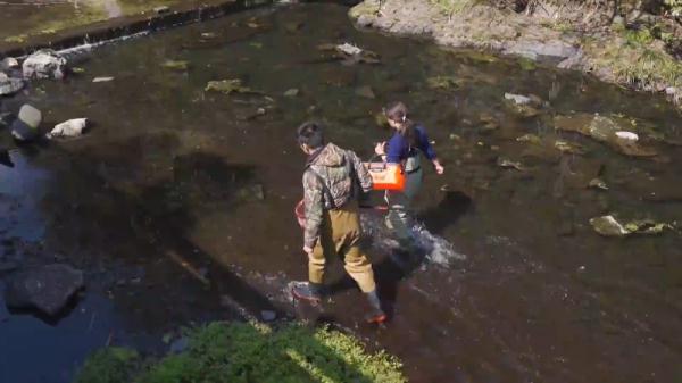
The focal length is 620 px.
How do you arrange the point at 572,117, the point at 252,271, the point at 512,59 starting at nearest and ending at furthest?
the point at 252,271, the point at 572,117, the point at 512,59

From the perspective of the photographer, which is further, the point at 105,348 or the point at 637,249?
the point at 637,249

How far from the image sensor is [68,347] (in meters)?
6.70

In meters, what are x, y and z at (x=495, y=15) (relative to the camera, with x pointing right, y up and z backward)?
(4.48, 5.13, -17.97)

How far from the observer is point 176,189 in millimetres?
9812

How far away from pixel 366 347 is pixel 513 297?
7.04ft

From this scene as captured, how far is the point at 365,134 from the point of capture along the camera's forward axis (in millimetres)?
11914

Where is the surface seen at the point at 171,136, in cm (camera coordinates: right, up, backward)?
(-318, 102, -1155)

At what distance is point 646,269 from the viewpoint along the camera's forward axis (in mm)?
8414

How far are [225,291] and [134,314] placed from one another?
1.08 m

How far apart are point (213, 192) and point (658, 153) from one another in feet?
27.3

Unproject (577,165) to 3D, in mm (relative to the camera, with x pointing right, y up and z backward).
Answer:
(4266, 471, -11117)

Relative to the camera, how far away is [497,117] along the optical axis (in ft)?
42.7

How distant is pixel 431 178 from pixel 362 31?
30.5 feet

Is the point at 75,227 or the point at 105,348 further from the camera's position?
the point at 75,227

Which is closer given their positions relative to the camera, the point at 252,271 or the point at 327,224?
the point at 327,224

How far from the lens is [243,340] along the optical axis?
661 centimetres

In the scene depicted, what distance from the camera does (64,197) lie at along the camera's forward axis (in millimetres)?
9508

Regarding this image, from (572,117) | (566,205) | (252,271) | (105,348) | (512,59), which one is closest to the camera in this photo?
(105,348)

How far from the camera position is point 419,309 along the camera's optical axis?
7.45 meters

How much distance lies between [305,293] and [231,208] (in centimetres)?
248

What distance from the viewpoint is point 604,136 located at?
1224 cm

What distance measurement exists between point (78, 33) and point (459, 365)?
13.5m
